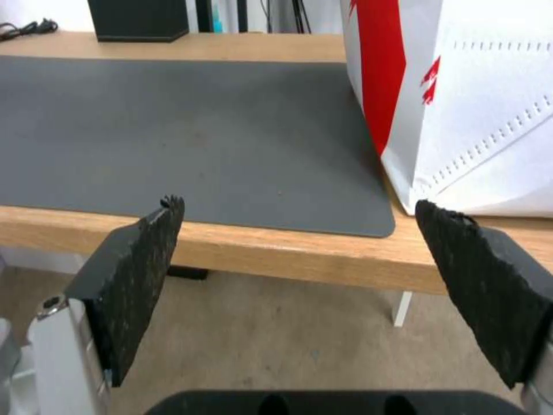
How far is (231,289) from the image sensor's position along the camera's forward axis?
48.74 inches

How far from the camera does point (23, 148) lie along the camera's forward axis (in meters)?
0.338

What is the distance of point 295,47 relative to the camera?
64.5 centimetres

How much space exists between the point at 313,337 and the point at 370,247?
930 millimetres

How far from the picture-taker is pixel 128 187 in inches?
11.19

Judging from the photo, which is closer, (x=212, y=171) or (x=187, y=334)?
(x=212, y=171)

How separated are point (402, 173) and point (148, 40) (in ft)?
2.293

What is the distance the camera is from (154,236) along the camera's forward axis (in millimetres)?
101

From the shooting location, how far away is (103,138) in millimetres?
352

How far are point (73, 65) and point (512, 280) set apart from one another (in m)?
0.716

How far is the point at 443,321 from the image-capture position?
112.9cm

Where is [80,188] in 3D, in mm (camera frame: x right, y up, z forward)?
(-201, 16, 285)

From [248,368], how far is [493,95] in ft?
3.285

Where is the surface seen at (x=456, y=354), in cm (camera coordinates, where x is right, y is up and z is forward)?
(67.1, -40.6, 104.1)

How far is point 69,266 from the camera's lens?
1350 mm

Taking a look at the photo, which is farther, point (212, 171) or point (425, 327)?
point (425, 327)

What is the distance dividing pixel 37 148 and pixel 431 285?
1.460 feet

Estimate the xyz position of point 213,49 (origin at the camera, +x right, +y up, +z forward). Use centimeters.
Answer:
(-14.3, 27.2, 63.6)

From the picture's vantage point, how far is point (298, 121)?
0.372 metres

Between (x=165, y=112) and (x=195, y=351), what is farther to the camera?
(x=195, y=351)

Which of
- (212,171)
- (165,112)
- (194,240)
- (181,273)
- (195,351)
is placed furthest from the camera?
(181,273)

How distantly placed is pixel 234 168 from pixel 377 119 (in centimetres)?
14.7

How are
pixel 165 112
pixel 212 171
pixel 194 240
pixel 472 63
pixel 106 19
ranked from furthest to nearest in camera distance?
pixel 106 19 → pixel 165 112 → pixel 212 171 → pixel 194 240 → pixel 472 63
